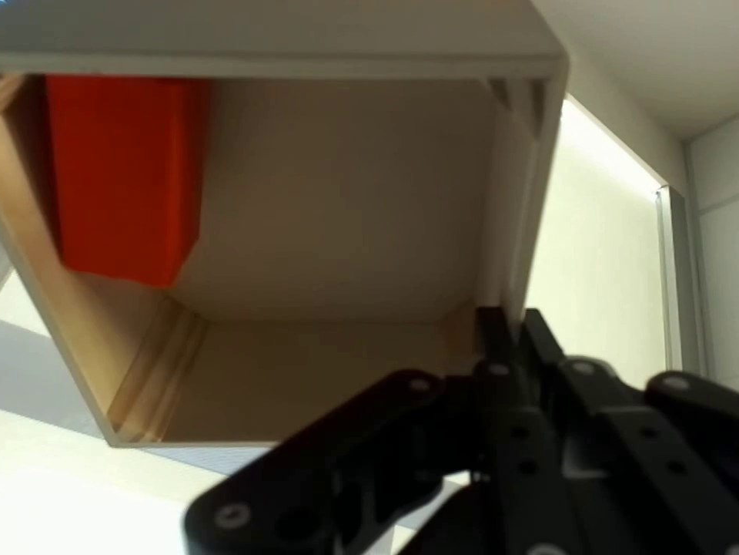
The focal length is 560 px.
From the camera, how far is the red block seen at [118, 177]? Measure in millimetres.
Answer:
Approximately 157 millimetres.
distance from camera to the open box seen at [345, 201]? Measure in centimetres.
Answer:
20.8 centimetres or so.
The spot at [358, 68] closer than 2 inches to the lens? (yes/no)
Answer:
No.
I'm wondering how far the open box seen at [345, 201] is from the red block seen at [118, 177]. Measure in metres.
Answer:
Approximately 0.078 metres.
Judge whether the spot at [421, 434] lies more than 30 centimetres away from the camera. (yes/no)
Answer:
No.
